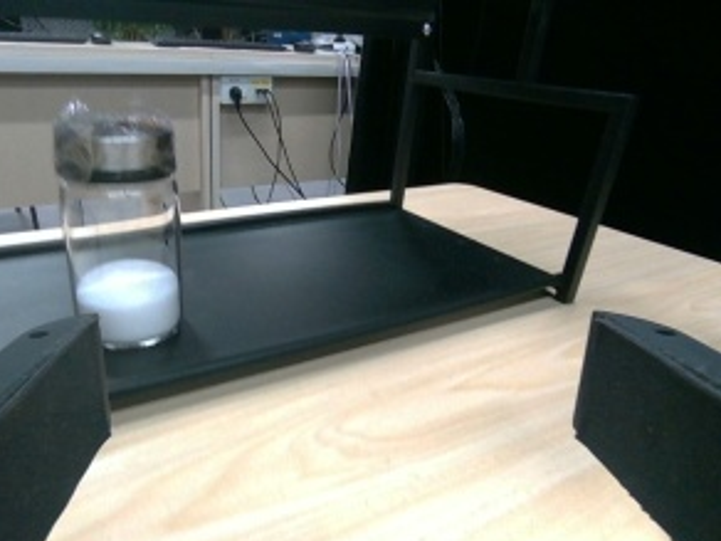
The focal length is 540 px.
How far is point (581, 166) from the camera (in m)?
1.098
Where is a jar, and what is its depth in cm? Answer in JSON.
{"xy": [114, 149], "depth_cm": 23.4}
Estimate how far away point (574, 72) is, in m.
1.082
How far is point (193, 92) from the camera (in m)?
1.608
